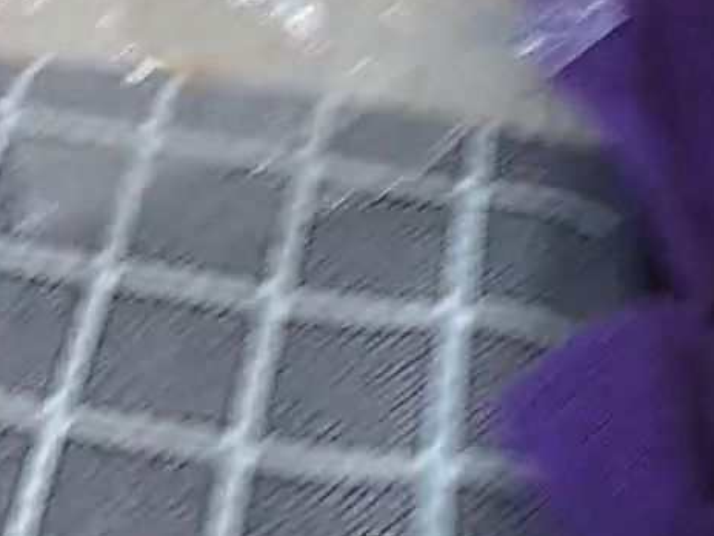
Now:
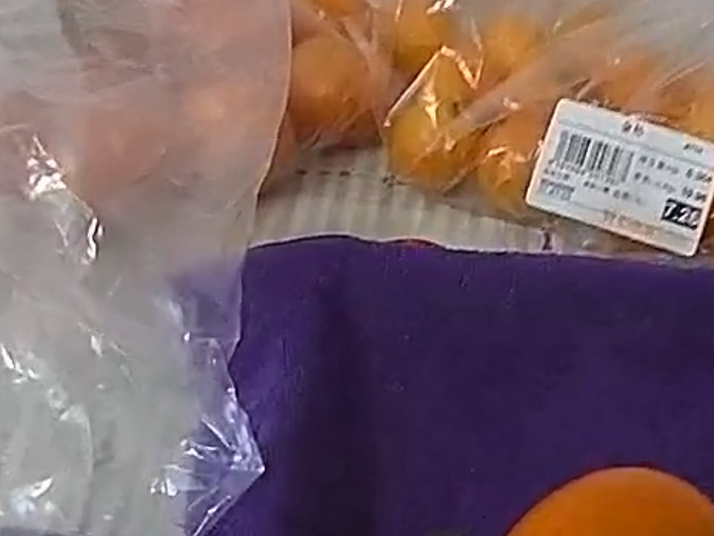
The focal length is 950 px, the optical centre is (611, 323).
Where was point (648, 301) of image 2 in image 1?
out of view
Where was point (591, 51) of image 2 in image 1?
out of view
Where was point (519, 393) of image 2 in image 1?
out of view
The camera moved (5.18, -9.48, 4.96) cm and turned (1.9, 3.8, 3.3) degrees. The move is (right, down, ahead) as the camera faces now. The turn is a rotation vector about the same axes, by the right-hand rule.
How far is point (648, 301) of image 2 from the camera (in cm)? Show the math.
Match in image 1: out of view, so can't triangulate
Depth ≈ 25.3 cm
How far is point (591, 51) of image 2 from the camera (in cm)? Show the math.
Match in image 1: out of view, so can't triangulate
Depth ≈ 30.4 cm
